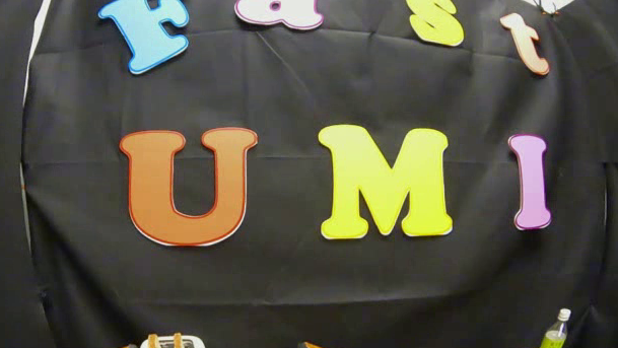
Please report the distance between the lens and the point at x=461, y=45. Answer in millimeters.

944 mm

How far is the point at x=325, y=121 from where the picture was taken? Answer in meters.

0.834 m

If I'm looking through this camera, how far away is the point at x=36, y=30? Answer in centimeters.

65.6 cm

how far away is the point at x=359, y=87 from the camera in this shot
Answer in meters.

0.860 m

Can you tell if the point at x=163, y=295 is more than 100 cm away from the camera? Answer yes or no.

no

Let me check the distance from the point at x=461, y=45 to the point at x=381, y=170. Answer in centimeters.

62.2 cm

